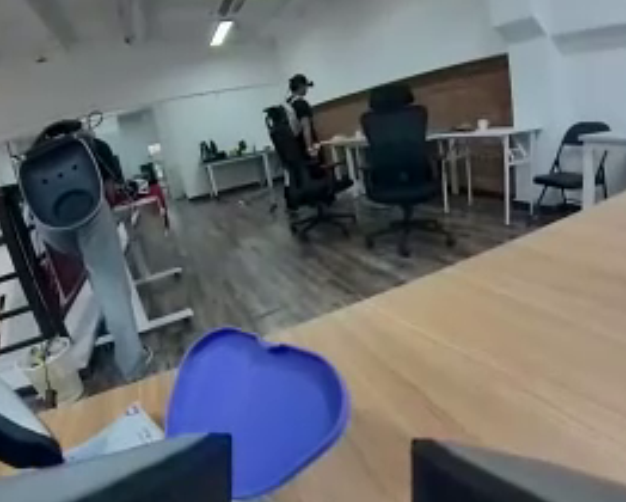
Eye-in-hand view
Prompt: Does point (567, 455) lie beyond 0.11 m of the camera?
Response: Yes.

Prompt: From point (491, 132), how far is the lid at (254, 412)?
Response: Roughly 3.07 m in a straight line.

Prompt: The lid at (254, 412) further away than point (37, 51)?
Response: No.

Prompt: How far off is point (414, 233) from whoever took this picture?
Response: Point (414, 233) sits about 2.86 m away.

